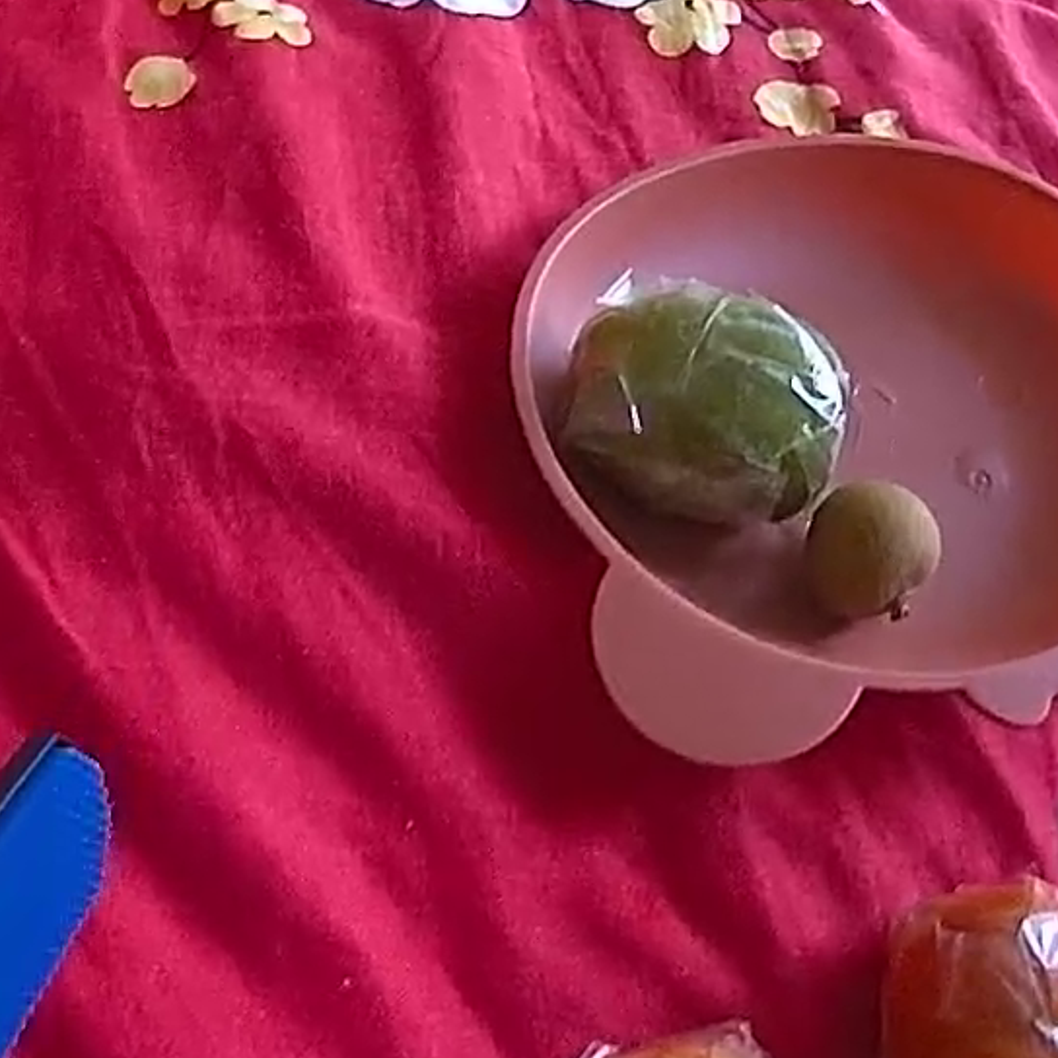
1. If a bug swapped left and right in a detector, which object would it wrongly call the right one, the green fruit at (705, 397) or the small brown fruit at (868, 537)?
the green fruit
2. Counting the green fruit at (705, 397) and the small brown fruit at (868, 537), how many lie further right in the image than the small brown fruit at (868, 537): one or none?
none
